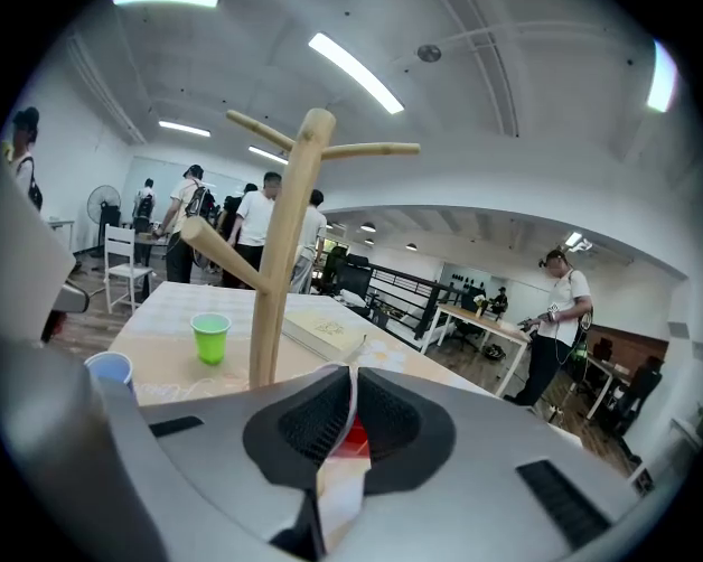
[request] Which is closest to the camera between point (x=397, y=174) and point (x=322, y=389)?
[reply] Depth-wise, of point (x=397, y=174) and point (x=322, y=389), the nearer is point (x=322, y=389).
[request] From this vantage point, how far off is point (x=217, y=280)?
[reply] Seen from the camera, point (x=217, y=280) lies at a depth of 3.01 m.
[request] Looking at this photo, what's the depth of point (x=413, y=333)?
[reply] Point (x=413, y=333) has a depth from the camera of 2.72 m.
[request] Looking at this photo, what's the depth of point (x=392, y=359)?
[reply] Point (x=392, y=359) has a depth from the camera of 0.47 m.
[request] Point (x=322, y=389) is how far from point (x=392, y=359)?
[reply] The segment joining point (x=392, y=359) and point (x=322, y=389) has a length of 0.45 m.
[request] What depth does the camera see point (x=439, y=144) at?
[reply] Point (x=439, y=144) has a depth from the camera of 2.43 m.
